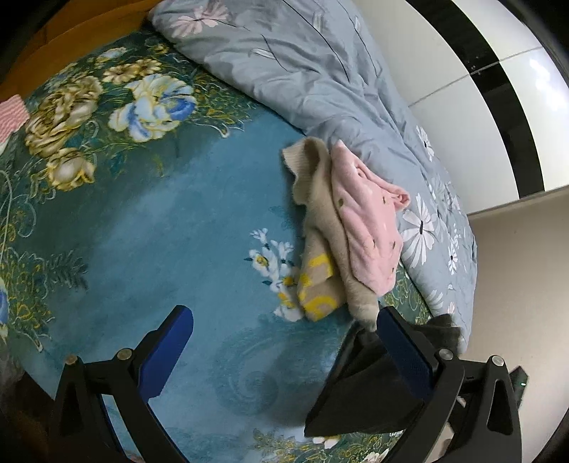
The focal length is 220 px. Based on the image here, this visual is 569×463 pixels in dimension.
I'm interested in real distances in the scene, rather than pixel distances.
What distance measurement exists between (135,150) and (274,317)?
0.392 meters

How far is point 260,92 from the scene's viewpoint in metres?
0.413

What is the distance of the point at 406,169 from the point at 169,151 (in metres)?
0.686

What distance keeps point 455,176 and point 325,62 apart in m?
1.372

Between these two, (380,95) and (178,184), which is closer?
(178,184)

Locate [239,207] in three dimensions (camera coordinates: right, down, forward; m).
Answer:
(-0.077, -0.060, 0.372)

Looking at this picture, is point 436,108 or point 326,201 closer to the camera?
point 326,201

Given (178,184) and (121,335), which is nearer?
(121,335)

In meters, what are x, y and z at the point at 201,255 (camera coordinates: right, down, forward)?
(-0.129, 0.022, 0.327)

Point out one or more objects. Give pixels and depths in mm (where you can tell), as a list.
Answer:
- pink garment [366, 221]: 391 mm
- teal floral bedsheet [159, 213]: 299 mm
- crumpled grey-blue flowered duvet [302, 60]: 421 mm
- striped red-white cloth [12, 113]

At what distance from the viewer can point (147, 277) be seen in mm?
277

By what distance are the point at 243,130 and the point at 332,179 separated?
0.214 metres

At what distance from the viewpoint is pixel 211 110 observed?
0.384 m

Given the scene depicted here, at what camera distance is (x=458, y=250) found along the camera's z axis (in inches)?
37.02

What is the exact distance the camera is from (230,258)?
0.351m

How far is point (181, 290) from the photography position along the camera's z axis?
30.3 cm

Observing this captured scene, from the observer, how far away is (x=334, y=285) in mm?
415

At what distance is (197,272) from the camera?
321 millimetres
